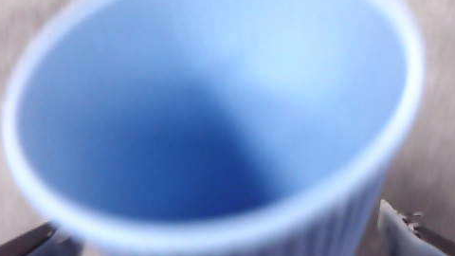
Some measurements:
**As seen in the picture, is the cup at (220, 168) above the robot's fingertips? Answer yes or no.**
Yes

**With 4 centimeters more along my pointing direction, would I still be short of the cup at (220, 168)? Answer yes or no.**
No

